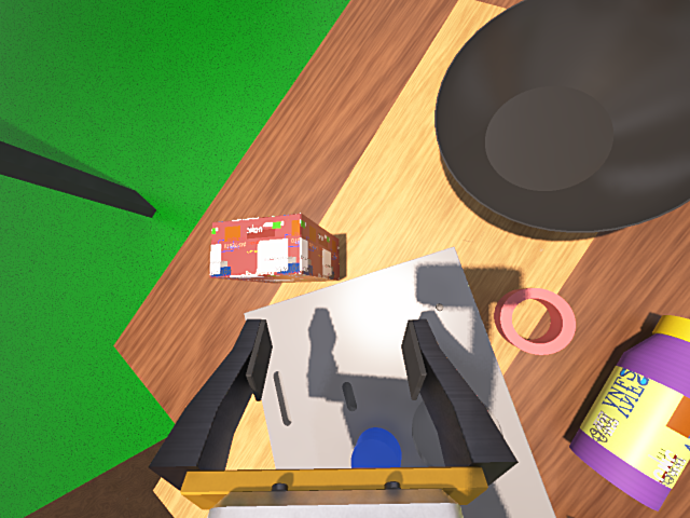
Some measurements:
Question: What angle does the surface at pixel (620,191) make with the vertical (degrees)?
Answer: 48

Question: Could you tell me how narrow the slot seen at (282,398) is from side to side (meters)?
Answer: 0.007

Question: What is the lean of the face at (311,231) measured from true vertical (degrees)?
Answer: 0

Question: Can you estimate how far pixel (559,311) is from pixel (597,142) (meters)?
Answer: 0.138

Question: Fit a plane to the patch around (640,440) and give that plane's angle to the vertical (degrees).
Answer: 65

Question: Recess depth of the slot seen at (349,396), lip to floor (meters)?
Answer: 0.007

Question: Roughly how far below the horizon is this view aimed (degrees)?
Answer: 73

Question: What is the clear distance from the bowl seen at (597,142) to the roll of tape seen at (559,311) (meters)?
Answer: 0.044

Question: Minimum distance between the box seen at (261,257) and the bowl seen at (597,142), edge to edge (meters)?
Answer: 0.103

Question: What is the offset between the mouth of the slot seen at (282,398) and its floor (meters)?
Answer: 0.008

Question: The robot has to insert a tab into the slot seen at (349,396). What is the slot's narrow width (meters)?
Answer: 0.007

